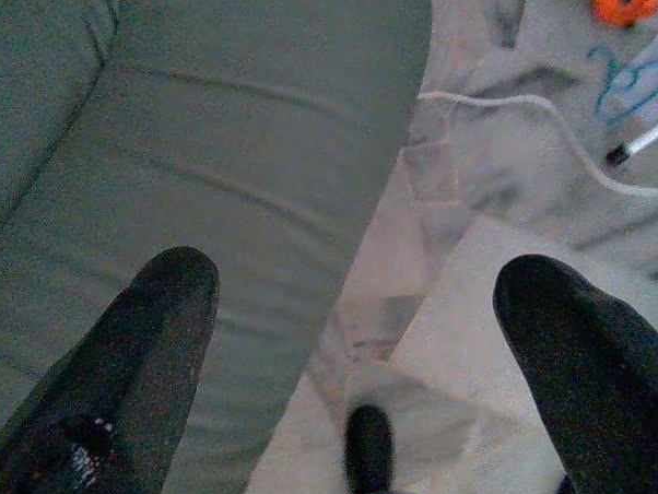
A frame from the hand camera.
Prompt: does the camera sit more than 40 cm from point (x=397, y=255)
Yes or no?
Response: yes

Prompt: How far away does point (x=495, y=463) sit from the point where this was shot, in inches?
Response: About 26.7 in.

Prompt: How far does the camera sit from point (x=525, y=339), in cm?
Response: 9.1 cm or so.

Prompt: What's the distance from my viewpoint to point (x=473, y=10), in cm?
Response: About 84.2 cm.

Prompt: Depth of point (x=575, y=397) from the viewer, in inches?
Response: Point (x=575, y=397) sits about 2.9 in away.

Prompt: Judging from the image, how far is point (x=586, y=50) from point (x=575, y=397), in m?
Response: The distance is about 0.955 m.

